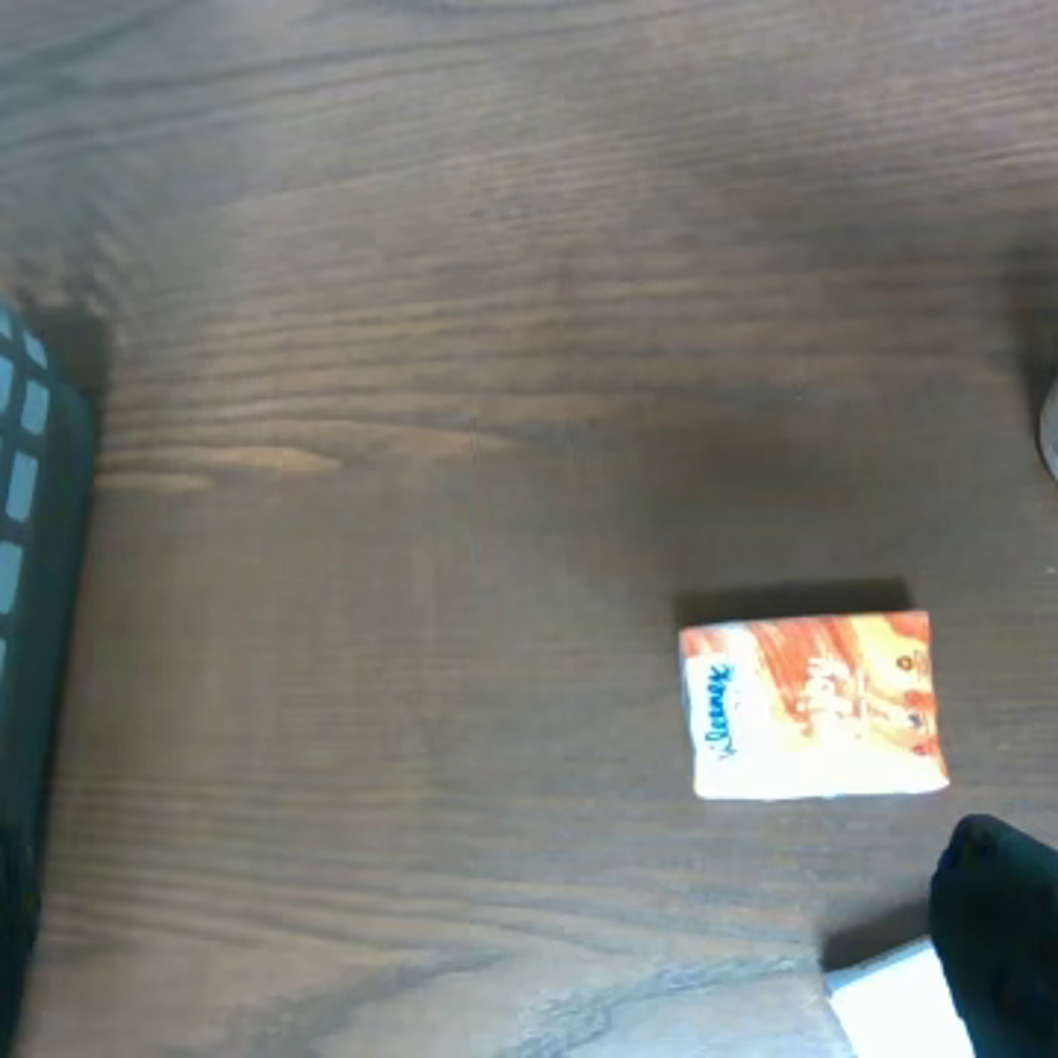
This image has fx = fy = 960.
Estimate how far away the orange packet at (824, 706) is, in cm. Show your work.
Physical span ≈ 7.0 cm
Endpoints: (690, 715), (936, 700)
Span in the image = √((936 − 690)² + (715 − 700)²) = 246 px
Distance = focal length × physical span ÷ span in the image = 960 × 7.0 ÷ 246 = 27.3 cm
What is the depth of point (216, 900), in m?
0.348
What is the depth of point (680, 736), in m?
0.318
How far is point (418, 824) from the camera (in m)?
0.335
